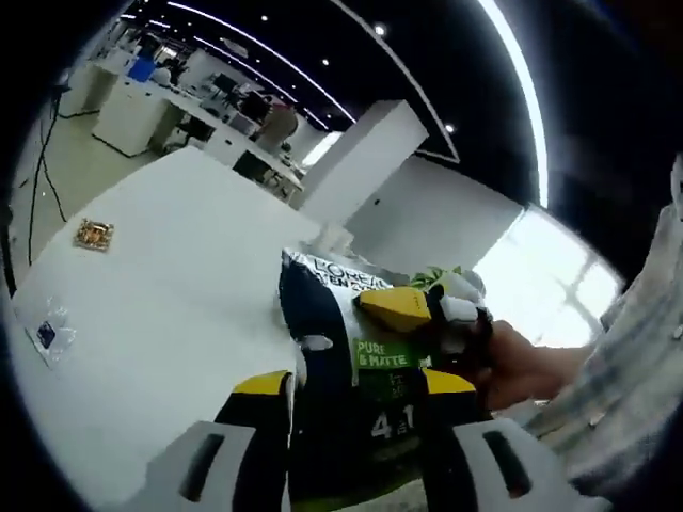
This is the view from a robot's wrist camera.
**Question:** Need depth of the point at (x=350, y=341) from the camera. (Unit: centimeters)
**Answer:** 11.5 cm

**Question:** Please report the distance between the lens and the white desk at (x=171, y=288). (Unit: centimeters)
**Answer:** 22.4 cm

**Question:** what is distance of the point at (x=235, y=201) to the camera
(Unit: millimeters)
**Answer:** 615 mm

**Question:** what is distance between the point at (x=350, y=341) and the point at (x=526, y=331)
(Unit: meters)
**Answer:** 2.548 m

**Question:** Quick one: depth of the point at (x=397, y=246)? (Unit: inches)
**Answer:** 123.9 in

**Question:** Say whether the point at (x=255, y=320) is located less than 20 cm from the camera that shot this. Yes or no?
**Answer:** no

